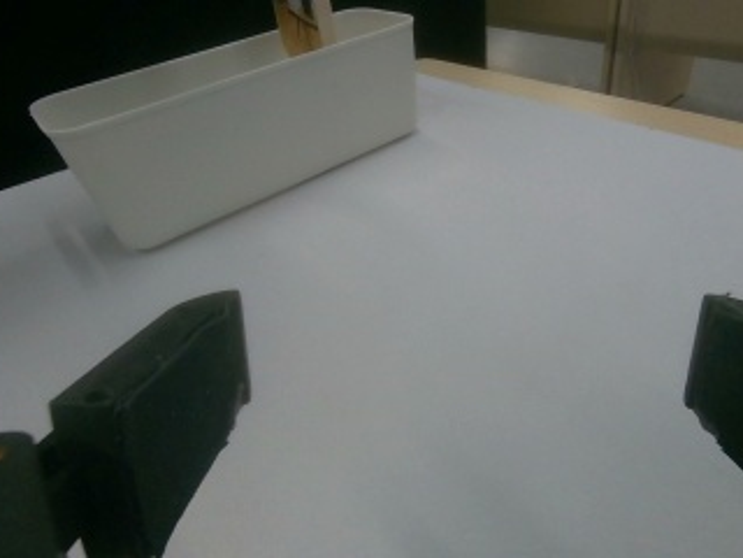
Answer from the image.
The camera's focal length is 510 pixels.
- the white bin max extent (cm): 26
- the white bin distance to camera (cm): 34
